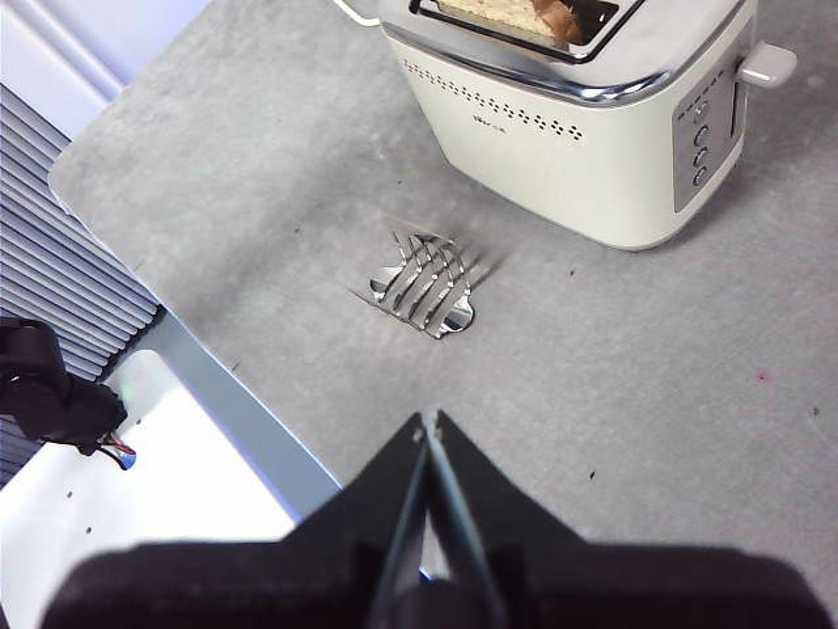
With left and right reversed by mistake, which of the grey lever at pixel (769, 64) or the toaster at pixel (609, 131) would be picked as 'the one on the left'? Format: JSON Answer: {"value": "the grey lever"}
Were the toaster at pixel (609, 131) and the grey lever at pixel (769, 64) swapped, would the camera then see the toaster at pixel (609, 131) to the left or right of the grey lever at pixel (769, 64)? Format: JSON Answer: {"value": "right"}
